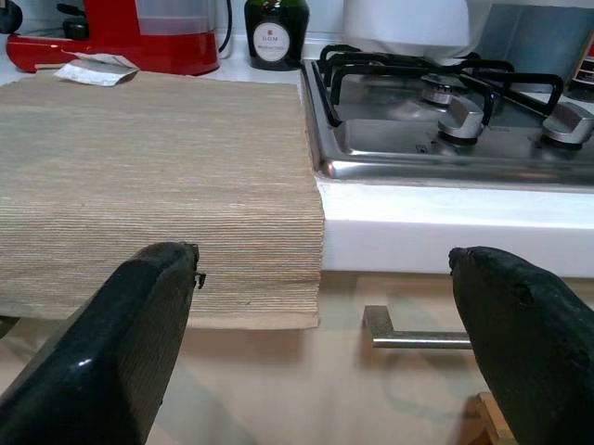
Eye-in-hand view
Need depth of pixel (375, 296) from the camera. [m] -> 0.244
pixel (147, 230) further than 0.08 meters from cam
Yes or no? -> yes
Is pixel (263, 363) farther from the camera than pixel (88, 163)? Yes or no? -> yes
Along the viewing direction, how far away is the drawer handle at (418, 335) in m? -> 0.244
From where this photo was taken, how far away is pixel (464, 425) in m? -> 0.322
